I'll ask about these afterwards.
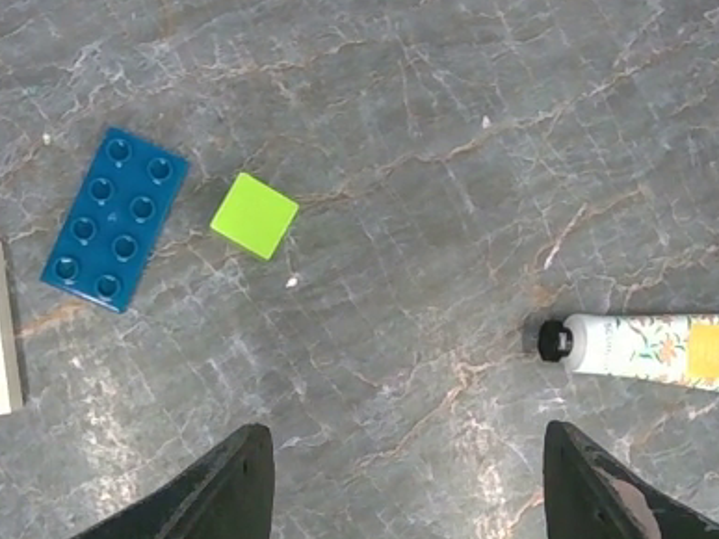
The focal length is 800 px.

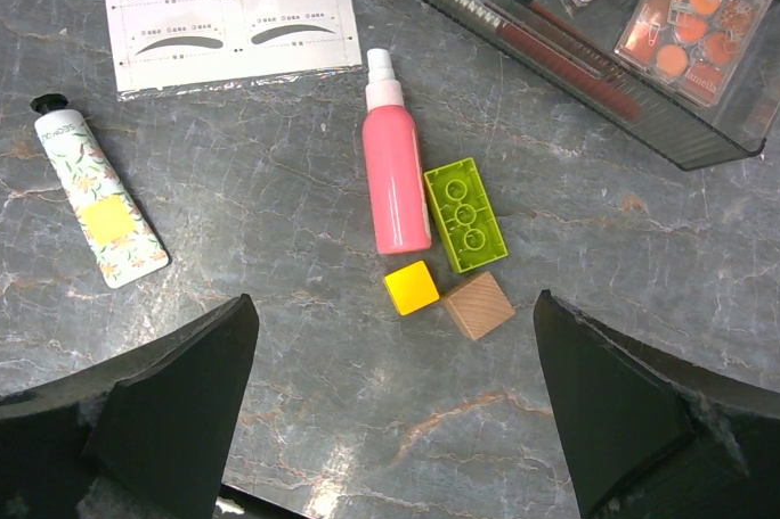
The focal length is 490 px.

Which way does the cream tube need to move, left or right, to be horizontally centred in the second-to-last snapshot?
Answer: left
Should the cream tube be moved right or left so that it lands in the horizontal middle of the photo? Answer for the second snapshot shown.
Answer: right
